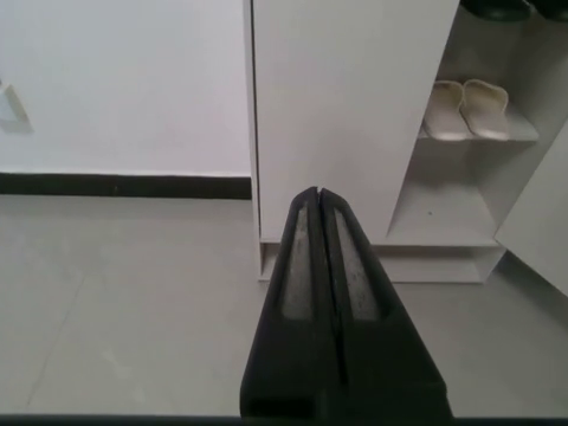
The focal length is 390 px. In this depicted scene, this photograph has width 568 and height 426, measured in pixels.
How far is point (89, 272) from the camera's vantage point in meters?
0.890

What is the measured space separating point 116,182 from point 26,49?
35.0 cm

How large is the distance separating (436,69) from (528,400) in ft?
2.105

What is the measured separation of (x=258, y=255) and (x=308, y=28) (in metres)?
0.447

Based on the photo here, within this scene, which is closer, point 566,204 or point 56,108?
point 566,204

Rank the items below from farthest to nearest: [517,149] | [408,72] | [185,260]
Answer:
[185,260] > [517,149] > [408,72]

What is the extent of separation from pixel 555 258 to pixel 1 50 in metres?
1.143

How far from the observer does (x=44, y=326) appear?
80.2 cm

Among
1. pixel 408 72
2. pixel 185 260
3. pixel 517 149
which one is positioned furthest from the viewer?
pixel 185 260

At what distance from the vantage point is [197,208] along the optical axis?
3.386 feet

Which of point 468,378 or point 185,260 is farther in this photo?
point 185,260

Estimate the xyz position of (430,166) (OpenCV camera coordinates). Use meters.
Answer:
(0.358, -0.115, 0.952)

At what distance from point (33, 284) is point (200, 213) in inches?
16.00

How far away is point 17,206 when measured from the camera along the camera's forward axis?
1.028 m

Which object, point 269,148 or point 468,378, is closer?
point 269,148

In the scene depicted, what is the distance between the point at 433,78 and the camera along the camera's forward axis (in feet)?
1.744

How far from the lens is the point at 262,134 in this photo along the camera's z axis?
0.582m

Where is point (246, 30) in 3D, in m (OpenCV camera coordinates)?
(-0.045, -0.222, 0.473)

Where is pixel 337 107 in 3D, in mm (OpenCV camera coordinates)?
(77, -151, 557)

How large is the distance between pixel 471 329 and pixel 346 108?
1.861ft

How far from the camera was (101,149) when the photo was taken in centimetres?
95.7

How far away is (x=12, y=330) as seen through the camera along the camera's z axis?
0.794 m

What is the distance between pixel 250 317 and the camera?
81.7 cm
